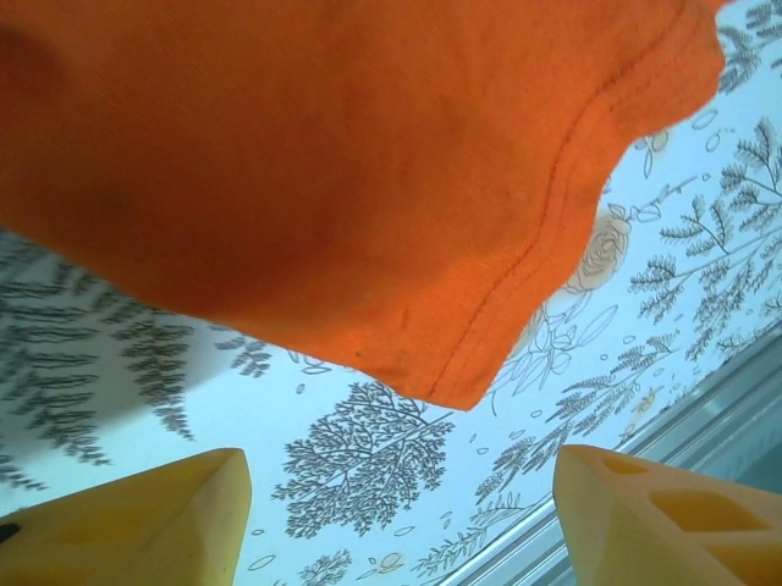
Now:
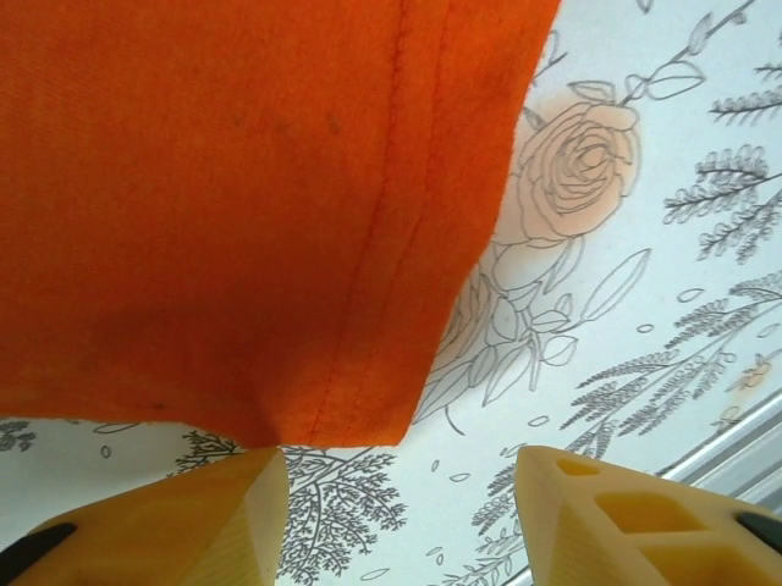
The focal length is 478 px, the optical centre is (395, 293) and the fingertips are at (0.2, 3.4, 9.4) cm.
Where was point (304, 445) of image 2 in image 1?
[423, 400]
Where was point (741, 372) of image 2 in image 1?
[640, 399]
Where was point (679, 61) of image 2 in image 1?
[653, 205]
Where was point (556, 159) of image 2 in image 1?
[592, 243]
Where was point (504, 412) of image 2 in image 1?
[521, 402]
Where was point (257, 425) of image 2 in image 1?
[403, 380]
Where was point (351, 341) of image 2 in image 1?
[474, 328]
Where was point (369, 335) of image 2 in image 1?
[485, 327]
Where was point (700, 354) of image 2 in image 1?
[625, 382]
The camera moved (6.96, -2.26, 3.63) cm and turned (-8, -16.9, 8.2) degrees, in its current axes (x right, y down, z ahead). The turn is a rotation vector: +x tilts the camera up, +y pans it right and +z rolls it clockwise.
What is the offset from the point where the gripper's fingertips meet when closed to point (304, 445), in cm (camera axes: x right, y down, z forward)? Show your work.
Match in image 1: (423, 400)
Lens distortion: small
Corrected for the turn = (423, 400) rotated by (8, 16.9, -8.2) degrees = (580, 320)
Disparity in x = 580 - 304 = 276 px
Pixels from centre = 580 - 395 = 185 px
Depth = (focal length × move right - pixels from centre × move ahead) / disparity = (478 × 6.96 - 185 × 3.63) / 276 = (3326.88 - 671.55) / 276 = 2655.33 / 276 = 9.6 cm
Right of the camera = (x - centre x) × depth / focal length = (304 - 395) × 9.6 / 478 = -1.8 cm
Down from the camera = (y - centre y) × depth / focal length = (445 - 293) × 9.6 / 478 = 3.1 cm
From the fingertips = (right, down, depth) - fingertips = (-1.8, 3.1, 9.6) - (0.2, 3.4, 9.4) = (-2.0, -0.3, 0.2) cm
Between the fingers? maybe
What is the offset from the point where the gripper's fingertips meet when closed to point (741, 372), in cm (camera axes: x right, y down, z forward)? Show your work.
Match in image 1: (640, 399)
Lens distortion: small
Corrected for the turn = (640, 399) rotated by (8, 16.9, -8.2) degrees = (861, 292)
Disparity in x = 861 - 741 = 120 px
Pixels from centre = 861 - 395 = 466 px
Depth = (focal length × move right - pixels from centre × move ahead) / disparity = (478 × 6.96 - 466 × 3.63) / 120 = (3326.88 - 1691.58) / 120 = 1635.3 / 120 = 13.6 cm
Right of the camera ≈ 10.0 cm
Down from the camera ≈ 2.3 cm
From the fingertips = (right, down, depth) - fingertips = (10.0, 2.3, 13.6) - (0.2, 3.4, 9.4) = (9.8, -1.1, 4.2) cm
Between the fingers? no
